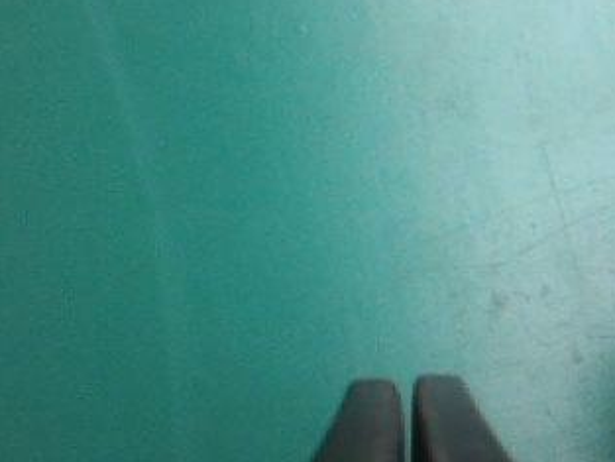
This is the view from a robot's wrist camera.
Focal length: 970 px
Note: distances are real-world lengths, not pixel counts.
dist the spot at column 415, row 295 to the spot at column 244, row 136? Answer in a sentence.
The real-world distance between the spot at column 415, row 295 and the spot at column 244, row 136 is approximately 8.5 cm.
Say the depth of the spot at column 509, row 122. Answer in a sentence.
From where the picture was taken, the spot at column 509, row 122 is about 34.2 cm away.
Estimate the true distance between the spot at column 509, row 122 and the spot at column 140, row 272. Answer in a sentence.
The Euclidean distance from the spot at column 509, row 122 to the spot at column 140, row 272 measures 14.0 cm.
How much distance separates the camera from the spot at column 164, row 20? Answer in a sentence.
The distance from the camera to the spot at column 164, row 20 is 36.7 cm.
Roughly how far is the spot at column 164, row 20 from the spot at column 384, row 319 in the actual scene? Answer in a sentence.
distance from the spot at column 164, row 20 to the spot at column 384, row 319 is roughly 13.9 cm
